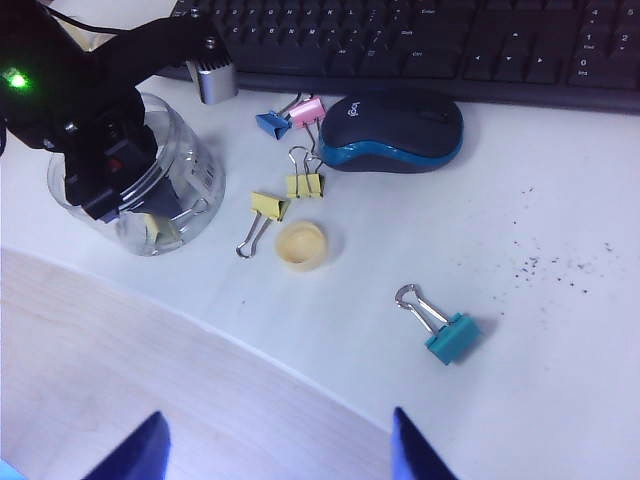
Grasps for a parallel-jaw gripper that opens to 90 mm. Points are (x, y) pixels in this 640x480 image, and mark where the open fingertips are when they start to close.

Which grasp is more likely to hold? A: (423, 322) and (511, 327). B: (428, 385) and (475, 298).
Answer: B

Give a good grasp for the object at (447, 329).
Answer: [[407, 368], [499, 313]]

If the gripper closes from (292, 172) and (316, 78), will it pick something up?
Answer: No

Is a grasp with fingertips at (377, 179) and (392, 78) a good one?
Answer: Yes

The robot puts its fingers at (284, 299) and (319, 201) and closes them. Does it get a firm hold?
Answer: Yes

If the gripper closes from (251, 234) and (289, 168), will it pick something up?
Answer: No

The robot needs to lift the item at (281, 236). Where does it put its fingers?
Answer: [[270, 273], [335, 223]]

